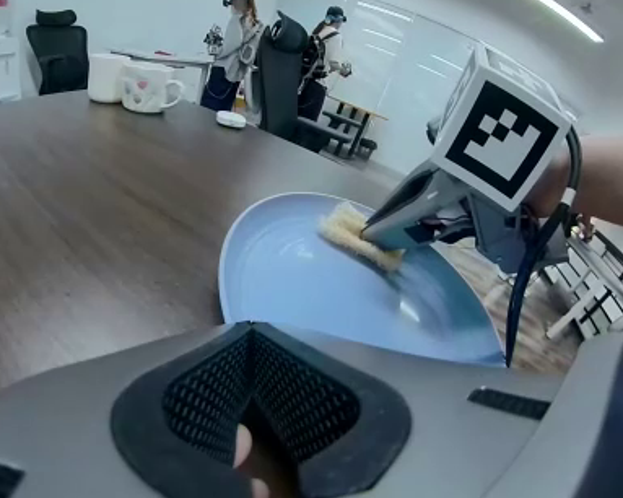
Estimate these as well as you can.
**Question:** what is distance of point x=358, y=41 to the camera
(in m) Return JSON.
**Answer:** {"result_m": 3.530}

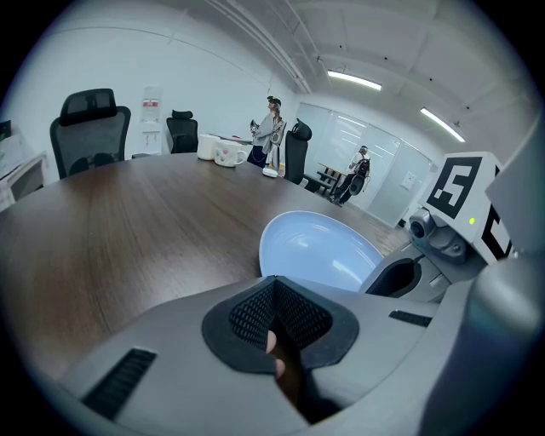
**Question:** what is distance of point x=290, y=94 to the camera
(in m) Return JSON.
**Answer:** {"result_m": 3.623}

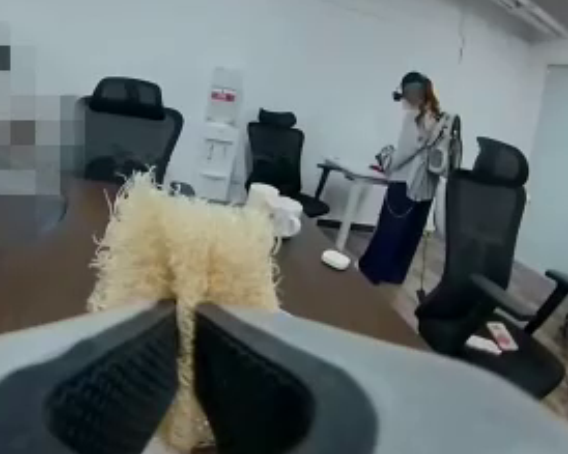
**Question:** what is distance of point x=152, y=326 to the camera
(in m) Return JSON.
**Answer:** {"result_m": 0.092}

